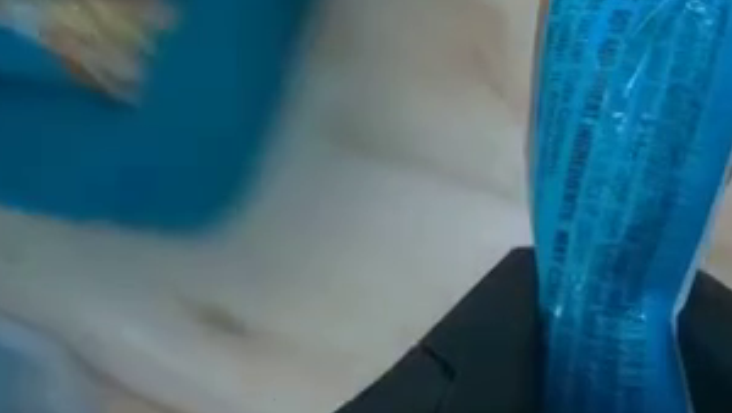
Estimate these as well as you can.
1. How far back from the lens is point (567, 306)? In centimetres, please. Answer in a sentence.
From the viewpoint of this photo, point (567, 306) is 8.2 centimetres away.
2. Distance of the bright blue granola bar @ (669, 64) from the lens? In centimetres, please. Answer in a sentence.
The bright blue granola bar @ (669, 64) is at a depth of 7.6 centimetres.
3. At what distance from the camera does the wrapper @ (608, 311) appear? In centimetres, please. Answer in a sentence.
Seen from the camera, the wrapper @ (608, 311) lies at a depth of 8.0 centimetres.
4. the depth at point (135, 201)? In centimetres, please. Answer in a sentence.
Point (135, 201) lies at roughly 22.0 centimetres from the camera.
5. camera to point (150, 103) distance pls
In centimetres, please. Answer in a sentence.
In this image, the depth of point (150, 103) is roughly 20.4 centimetres.
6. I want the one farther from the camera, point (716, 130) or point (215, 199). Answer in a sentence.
Of the two, point (716, 130) and point (215, 199), the farther is point (215, 199).
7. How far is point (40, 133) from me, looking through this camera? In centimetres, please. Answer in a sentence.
Judging by eye, point (40, 133) is 23.3 centimetres from the camera.
